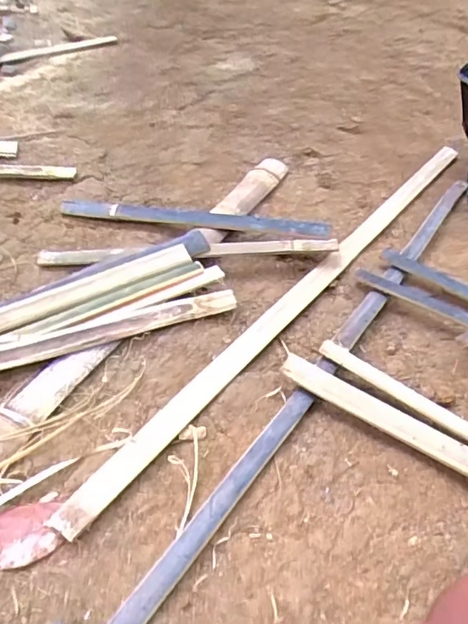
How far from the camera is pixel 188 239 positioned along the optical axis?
70.5 centimetres

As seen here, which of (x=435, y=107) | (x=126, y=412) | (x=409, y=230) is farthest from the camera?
(x=435, y=107)

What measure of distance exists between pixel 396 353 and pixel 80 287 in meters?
0.403

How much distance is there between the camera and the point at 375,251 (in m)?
0.763

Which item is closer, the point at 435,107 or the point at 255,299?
the point at 255,299

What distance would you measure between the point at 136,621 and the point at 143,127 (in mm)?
831

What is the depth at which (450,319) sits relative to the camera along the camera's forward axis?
0.656m

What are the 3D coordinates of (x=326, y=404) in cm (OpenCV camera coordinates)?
(10.6, 10.6, 57.8)

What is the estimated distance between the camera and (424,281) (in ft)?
2.314

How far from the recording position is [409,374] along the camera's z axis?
2.019ft

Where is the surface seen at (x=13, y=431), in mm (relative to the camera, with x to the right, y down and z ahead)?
(-224, 122, 527)

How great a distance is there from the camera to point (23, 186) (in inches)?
33.45

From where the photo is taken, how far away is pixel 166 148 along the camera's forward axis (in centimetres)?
92.6

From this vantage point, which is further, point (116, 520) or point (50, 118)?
point (50, 118)

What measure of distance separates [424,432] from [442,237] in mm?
378

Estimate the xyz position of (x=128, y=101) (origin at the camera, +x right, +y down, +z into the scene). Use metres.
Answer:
(-0.208, -0.414, 1.053)

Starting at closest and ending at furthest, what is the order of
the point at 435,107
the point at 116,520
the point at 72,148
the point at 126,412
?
the point at 116,520, the point at 126,412, the point at 72,148, the point at 435,107

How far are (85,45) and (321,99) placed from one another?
0.551 meters

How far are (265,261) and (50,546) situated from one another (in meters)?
0.460

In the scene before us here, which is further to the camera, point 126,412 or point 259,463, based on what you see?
point 126,412

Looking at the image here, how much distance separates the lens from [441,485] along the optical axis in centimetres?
51.9

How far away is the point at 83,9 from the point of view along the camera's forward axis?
4.301ft

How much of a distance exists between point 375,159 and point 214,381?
0.560 meters
